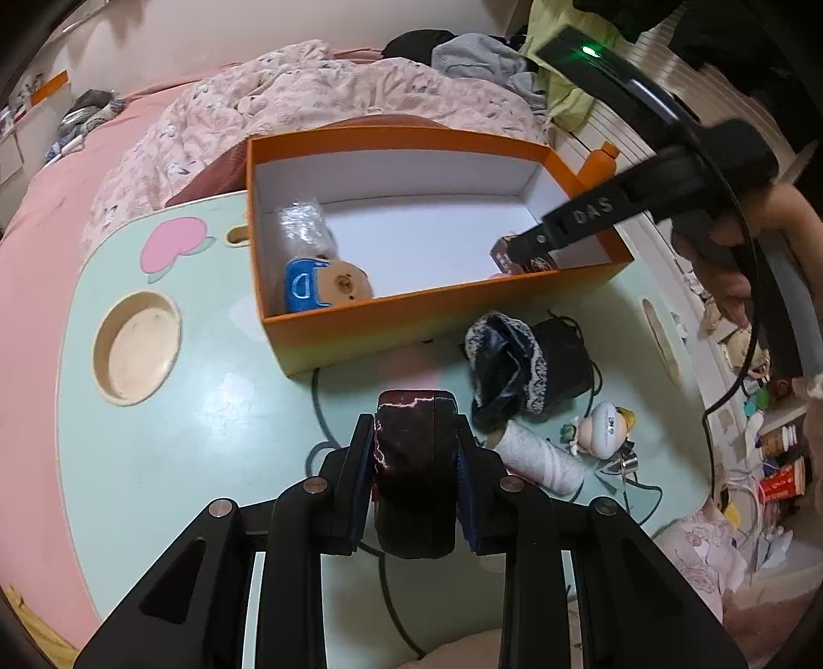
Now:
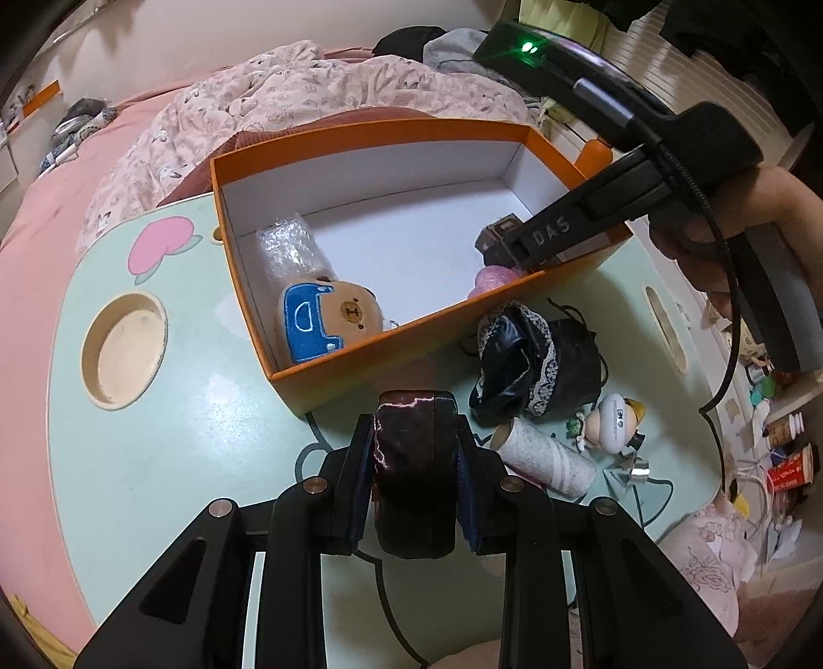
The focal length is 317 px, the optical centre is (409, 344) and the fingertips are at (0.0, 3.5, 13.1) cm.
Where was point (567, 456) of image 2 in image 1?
[558, 458]
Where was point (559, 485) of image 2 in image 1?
[550, 483]
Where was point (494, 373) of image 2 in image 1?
[487, 377]
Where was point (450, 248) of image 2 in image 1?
[457, 251]
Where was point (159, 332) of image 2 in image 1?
[173, 331]
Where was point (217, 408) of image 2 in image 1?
[231, 406]
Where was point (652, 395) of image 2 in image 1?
[646, 403]
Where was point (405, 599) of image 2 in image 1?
[405, 593]
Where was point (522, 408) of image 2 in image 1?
[521, 408]
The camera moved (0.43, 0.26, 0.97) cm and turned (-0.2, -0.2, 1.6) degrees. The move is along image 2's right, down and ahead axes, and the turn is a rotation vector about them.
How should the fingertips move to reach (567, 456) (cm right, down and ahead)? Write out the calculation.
In image 1: (558, 458)
Lens distortion: too large to triangulate
Estimated depth: about 14.7 cm
Right of the camera: about 8.4 cm
Down from the camera: about 6.0 cm
Offset = (right, down, depth) - fingertips = (8.4, 6.0, 14.7) - (0.0, 3.5, 13.1) = (8.4, 2.5, 1.6) cm
Between the fingers? no
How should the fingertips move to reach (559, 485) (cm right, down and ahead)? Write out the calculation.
In image 1: (550, 483)
Lens distortion: too large to triangulate
Estimated depth: about 14.5 cm
Right of the camera: about 8.1 cm
Down from the camera: about 7.6 cm
Offset = (right, down, depth) - fingertips = (8.1, 7.6, 14.5) - (0.0, 3.5, 13.1) = (8.1, 4.1, 1.4) cm
Between the fingers? no
